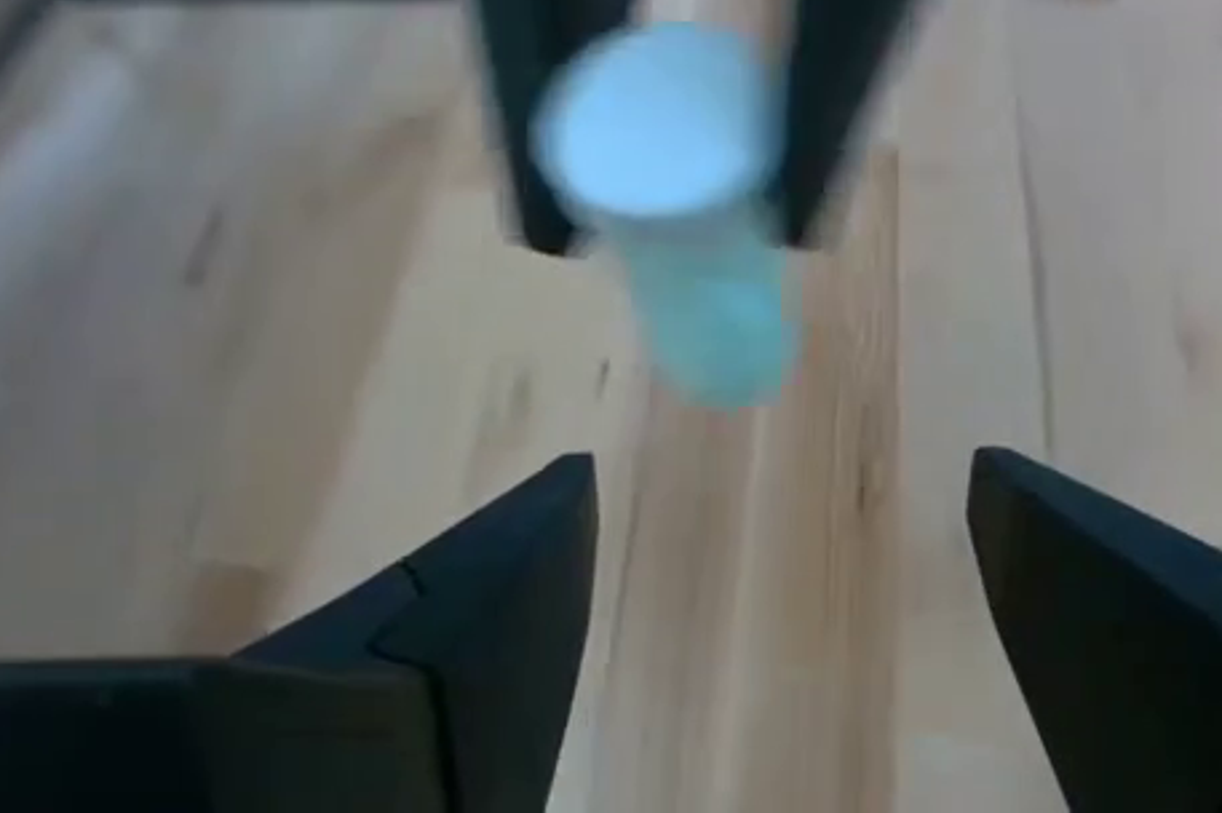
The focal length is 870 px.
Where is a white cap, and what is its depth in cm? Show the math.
Pixel: (656, 121)
Endpoints: (534, 143), (774, 103)
Apparent size = sqrt((774 - 534)**2 + (143 - 103)**2) = 243 px
True size ~ 2.8 cm
Depth = focal length * true size / apparent size = 870 * 2.8 / 243 = 10.0 cm
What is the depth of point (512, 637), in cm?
7.3
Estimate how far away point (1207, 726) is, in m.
0.063
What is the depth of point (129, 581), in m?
0.264
